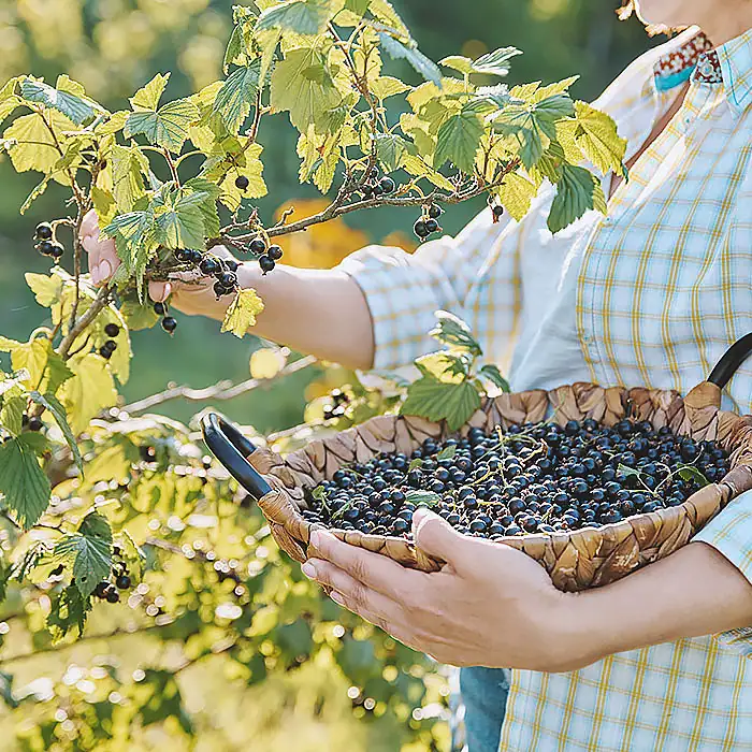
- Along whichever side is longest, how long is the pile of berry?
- approximately 0.280 meters
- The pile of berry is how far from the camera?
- approximately 1.028 meters
